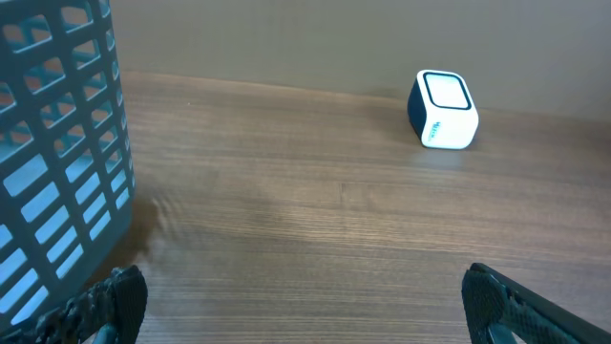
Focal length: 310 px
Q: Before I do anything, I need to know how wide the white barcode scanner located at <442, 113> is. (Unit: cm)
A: 10.7 cm
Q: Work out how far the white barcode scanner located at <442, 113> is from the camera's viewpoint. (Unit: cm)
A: 48.1 cm
